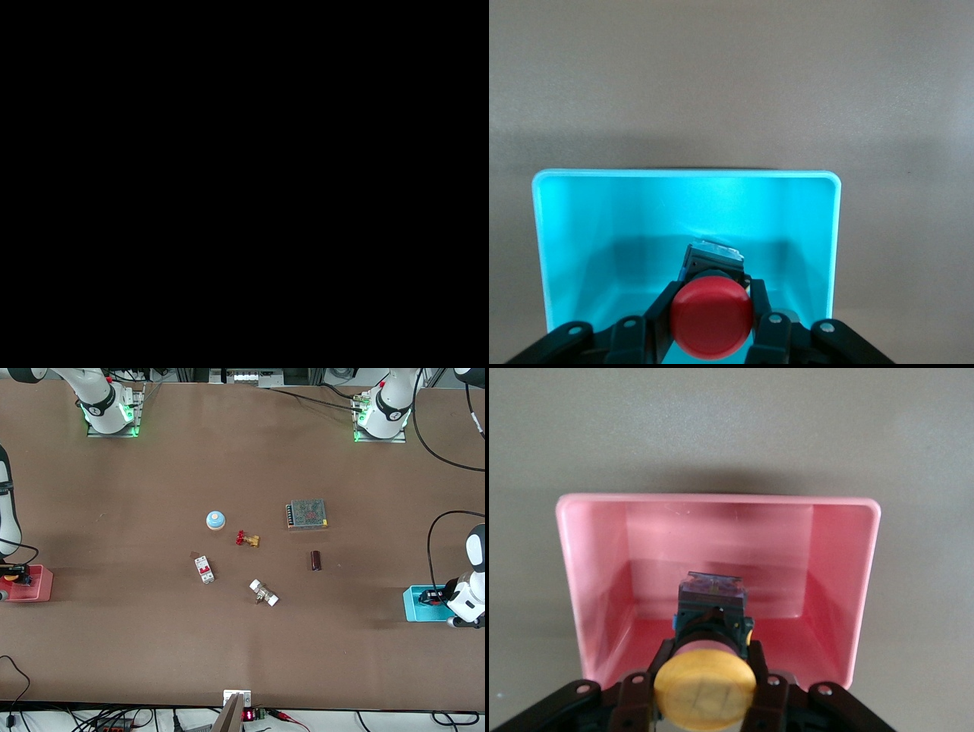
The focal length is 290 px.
From where the picture was taken, the yellow button @ 705,686 is about 10 centimetres away.
When the surface at 963,597 and the surface at 585,664 are compared by camera distance, the farther is the surface at 963,597.
The surface at 929,556 has a depth from the camera of 22 centimetres.
The surface at 543,688 is at a depth of 23 centimetres.
From the viewpoint of this photo, the surface at 877,612 is 23 centimetres away.
From the lens, the surface at 907,691 is about 26 centimetres away.
